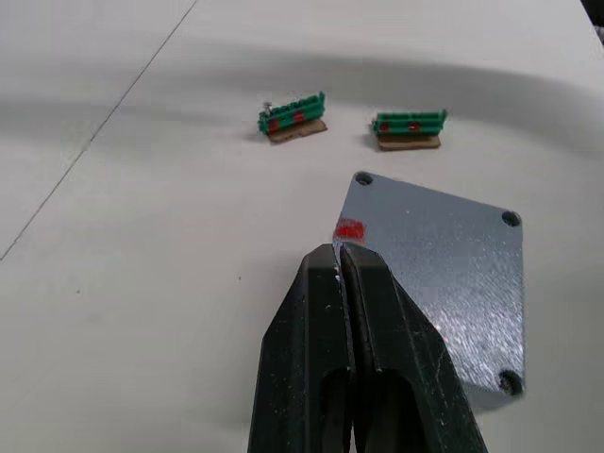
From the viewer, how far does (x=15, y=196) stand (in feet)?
0.666

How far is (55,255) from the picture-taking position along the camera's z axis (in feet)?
0.595

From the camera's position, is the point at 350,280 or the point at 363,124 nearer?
the point at 350,280

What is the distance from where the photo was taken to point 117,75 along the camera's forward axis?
0.271m

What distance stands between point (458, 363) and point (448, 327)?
0.036ft

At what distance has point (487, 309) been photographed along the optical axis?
0.122 m

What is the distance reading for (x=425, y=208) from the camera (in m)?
0.137

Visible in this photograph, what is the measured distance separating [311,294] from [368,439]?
0.026 metres

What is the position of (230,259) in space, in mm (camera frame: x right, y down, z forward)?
(-35, 16, 180)

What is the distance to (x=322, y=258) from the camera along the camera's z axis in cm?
8.7

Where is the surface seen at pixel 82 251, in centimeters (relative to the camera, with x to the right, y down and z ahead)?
(-11.0, 1.3, 18.3)

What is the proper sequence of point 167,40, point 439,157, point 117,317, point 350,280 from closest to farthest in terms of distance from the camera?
1. point 350,280
2. point 117,317
3. point 439,157
4. point 167,40

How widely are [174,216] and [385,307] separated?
155 mm

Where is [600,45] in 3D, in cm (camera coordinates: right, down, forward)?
(25.8, -15.6, 31.6)

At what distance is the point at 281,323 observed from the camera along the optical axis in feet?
0.217

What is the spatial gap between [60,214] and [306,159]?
14.0 cm

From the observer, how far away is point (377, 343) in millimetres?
60

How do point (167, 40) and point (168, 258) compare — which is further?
point (167, 40)

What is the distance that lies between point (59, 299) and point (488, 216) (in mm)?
186

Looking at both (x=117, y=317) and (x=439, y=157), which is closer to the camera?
(x=117, y=317)

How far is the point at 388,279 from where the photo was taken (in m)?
0.073

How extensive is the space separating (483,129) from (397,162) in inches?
2.81

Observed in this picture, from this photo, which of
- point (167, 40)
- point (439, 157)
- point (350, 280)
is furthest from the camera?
point (167, 40)
